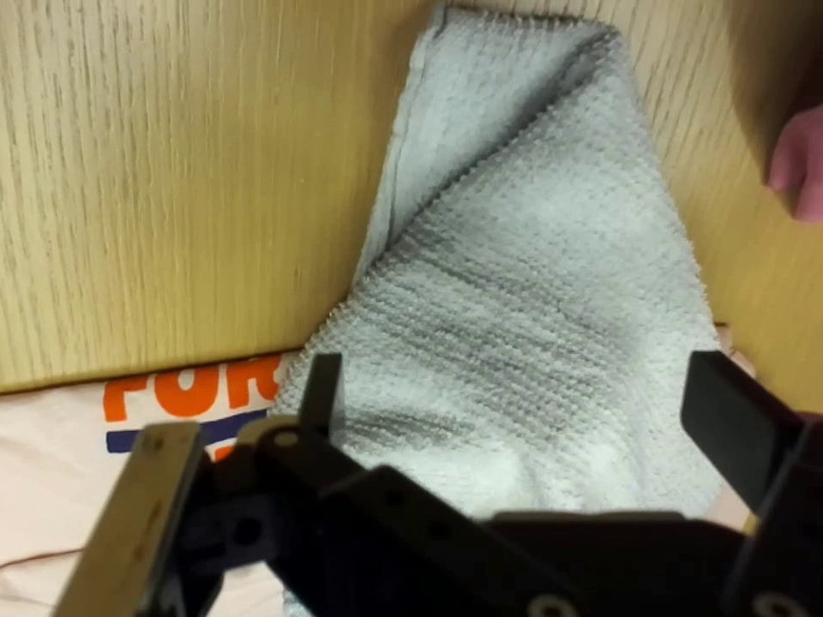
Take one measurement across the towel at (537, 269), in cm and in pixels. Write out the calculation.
Actual size: about 15.4 cm
Opposite edges: (374, 205), (719, 341)
Apparent size = sqrt((719 - 374)^2 + (341 - 205)^2) = 371 px
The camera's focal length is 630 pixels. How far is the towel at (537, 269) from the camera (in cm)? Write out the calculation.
Depth = focal length * actual size / apparent size = 630 * 15.4 / 371 = 26.2 cm
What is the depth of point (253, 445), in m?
0.117
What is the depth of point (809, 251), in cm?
28.2
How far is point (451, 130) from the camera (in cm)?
23.4
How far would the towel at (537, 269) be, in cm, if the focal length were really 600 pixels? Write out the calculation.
Depth = focal length * actual size / apparent size = 600 * 15.4 / 371 = 24.9 cm
